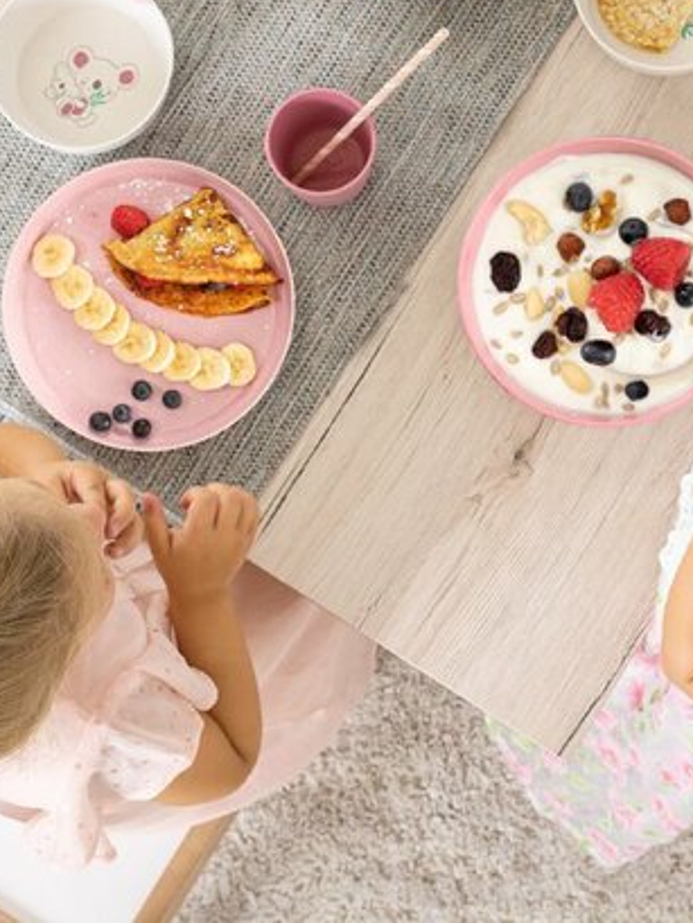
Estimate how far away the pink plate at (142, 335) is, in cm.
115.4
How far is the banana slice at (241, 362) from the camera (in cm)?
115.6
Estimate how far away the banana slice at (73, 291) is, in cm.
115.1
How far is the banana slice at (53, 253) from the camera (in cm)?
114.9
